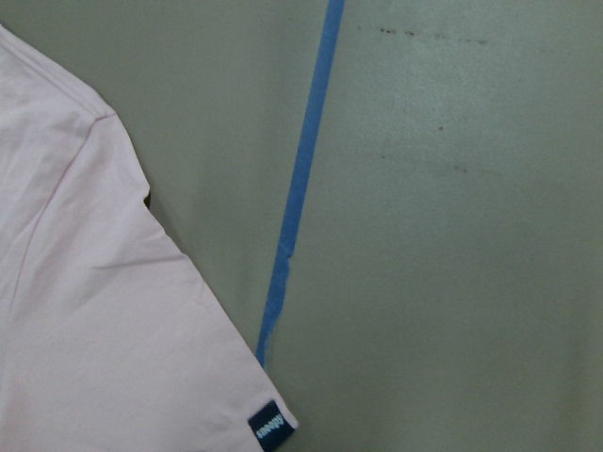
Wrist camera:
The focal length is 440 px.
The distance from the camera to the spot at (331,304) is 24.7 centimeters.
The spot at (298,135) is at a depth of 26.5 centimeters.
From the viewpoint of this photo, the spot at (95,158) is 27.2 centimeters away.
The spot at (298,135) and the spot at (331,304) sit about 10.3 centimeters from each other.
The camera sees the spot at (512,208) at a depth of 24.7 centimeters.
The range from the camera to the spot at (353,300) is 24.6 centimeters.
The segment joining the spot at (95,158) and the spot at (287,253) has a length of 13.5 centimeters.
